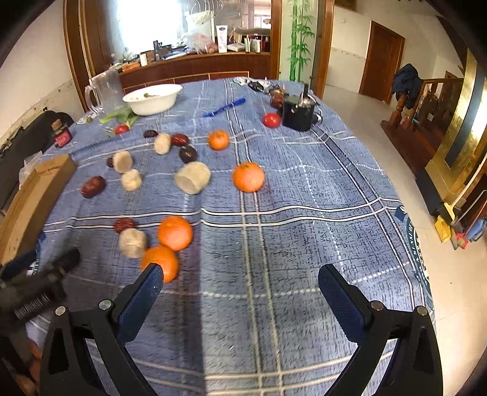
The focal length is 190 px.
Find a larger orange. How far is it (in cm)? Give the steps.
Location: (248, 177)
Opposite edges: (232, 177), (264, 177)
Size in the image = 264 - 232 = 32 px
Actual size ≈ 3.7 cm
Depth = focal length × actual size / size in the image = 190 × 3.7 / 32 = 22.0 cm
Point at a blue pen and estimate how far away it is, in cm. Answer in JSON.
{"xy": [225, 107], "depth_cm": 36.6}
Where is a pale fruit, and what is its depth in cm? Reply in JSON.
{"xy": [132, 242], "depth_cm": 15.3}
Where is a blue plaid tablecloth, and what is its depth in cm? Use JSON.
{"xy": [304, 244], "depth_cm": 17.0}
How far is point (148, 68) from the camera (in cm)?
72.6
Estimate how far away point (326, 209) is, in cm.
19.6
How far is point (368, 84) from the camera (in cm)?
283.8
